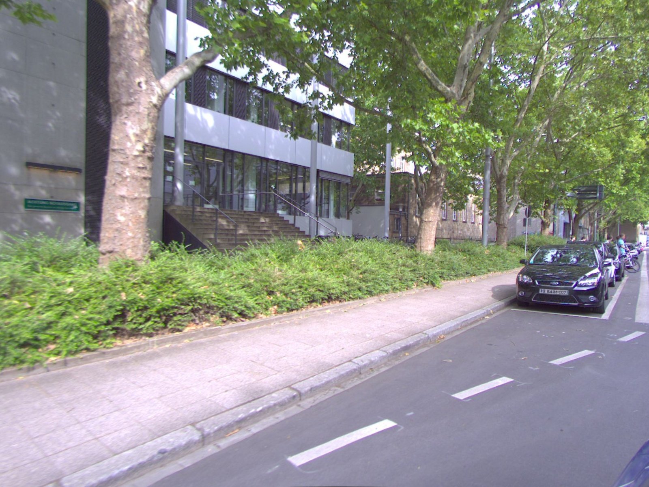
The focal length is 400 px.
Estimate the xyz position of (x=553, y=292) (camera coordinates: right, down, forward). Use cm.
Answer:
(506, 104, 871)

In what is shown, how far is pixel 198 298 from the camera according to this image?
537 cm

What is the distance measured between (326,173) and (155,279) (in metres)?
23.1

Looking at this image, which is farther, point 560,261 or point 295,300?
point 560,261

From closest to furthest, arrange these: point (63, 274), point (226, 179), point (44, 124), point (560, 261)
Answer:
point (63, 274), point (560, 261), point (44, 124), point (226, 179)

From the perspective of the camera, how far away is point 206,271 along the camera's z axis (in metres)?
6.33

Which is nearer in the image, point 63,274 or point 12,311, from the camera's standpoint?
point 12,311

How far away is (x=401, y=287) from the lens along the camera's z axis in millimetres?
9538

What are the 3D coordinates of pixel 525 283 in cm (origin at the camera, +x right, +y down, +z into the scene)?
(447, 85, 881)

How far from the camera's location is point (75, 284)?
15.0 ft

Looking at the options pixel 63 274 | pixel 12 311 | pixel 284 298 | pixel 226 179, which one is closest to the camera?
pixel 12 311

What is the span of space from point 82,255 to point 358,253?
6.02 m

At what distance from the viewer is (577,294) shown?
808cm

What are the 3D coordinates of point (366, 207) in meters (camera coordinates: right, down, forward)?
(4.13, -3.45, 39.63)

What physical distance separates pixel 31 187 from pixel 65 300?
804 centimetres

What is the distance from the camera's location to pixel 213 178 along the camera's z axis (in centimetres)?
3069

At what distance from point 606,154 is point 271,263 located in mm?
32946

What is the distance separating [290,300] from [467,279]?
7.92 meters

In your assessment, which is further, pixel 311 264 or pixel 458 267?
pixel 458 267

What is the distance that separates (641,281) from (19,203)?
19.9 metres

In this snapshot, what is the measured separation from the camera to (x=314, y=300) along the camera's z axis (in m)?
7.32

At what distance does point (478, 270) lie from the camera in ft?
45.8

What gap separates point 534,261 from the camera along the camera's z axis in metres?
9.52
